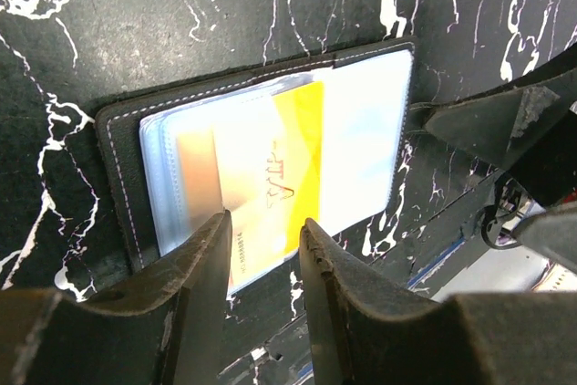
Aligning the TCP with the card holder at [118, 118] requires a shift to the left.
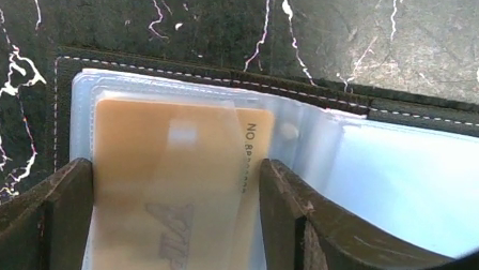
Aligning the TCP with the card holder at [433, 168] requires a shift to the right.
